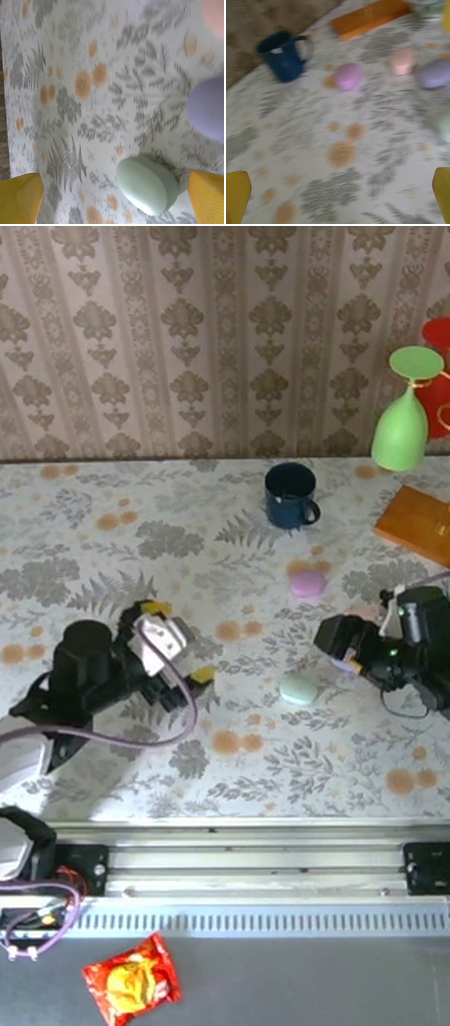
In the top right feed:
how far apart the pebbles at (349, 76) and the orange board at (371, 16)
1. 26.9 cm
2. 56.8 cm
1
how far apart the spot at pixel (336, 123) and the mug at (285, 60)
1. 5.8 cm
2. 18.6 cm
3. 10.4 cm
2
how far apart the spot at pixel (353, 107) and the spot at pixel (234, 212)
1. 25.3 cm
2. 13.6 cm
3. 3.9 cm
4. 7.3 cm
1
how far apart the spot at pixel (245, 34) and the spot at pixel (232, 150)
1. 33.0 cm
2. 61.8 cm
1
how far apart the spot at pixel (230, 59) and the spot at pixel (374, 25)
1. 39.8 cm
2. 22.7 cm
1
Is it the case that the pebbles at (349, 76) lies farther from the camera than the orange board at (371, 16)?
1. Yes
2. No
2
